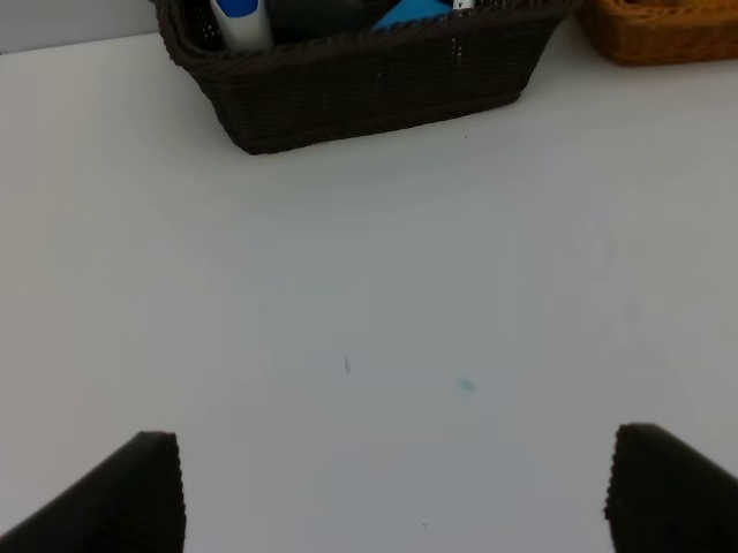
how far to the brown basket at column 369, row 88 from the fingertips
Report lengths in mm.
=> 399 mm
